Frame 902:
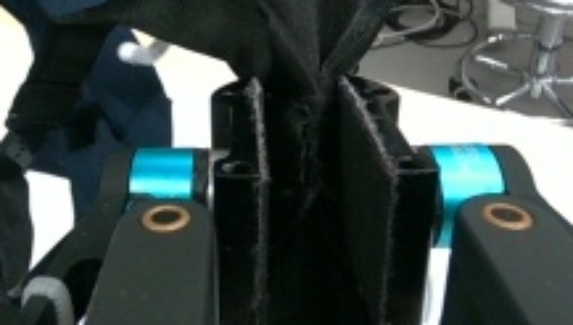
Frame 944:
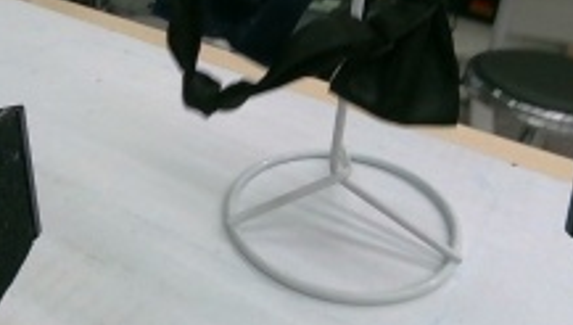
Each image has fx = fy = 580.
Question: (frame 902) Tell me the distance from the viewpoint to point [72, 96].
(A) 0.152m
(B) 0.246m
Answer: (A) 0.152m

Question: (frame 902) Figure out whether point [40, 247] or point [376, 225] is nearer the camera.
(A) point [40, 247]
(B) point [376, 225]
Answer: (B) point [376, 225]

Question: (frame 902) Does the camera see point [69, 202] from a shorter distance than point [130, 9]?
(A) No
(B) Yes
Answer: (A) No

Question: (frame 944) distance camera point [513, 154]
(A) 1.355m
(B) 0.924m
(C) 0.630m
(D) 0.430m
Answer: (D) 0.430m

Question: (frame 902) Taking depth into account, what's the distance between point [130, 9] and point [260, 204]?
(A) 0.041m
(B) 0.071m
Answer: (A) 0.041m

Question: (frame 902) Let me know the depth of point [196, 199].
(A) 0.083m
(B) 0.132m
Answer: (A) 0.083m

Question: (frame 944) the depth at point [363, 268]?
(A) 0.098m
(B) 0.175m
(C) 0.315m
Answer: (C) 0.315m

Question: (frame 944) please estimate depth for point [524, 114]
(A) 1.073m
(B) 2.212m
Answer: (A) 1.073m

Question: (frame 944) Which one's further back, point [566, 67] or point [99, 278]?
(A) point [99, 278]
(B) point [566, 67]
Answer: (B) point [566, 67]

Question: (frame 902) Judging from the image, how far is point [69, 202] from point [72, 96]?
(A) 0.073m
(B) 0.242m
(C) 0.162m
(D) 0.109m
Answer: (B) 0.242m

